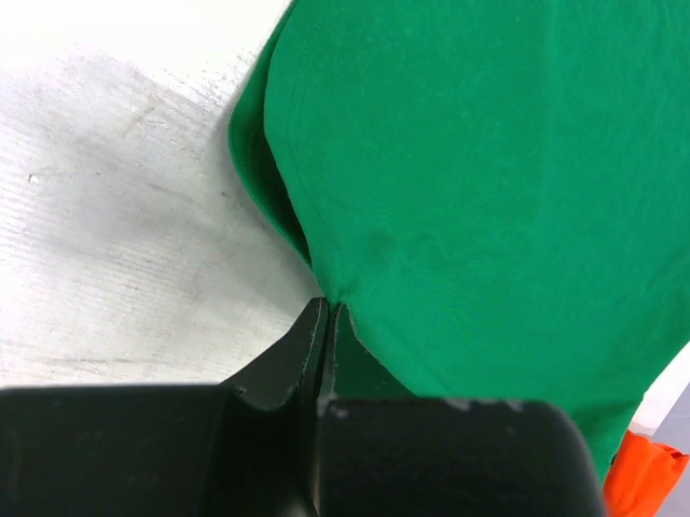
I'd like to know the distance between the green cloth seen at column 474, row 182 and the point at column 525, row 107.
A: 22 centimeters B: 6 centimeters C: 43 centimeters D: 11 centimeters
B

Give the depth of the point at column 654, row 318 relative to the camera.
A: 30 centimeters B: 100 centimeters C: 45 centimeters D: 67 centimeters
C

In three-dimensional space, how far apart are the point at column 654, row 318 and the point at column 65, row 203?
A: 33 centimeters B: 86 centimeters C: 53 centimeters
C

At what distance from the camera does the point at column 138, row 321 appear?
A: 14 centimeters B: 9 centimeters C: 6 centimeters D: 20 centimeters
D

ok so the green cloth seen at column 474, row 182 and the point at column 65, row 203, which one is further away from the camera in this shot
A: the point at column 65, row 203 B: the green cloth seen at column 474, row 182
B

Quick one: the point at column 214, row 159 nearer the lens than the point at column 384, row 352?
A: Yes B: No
A

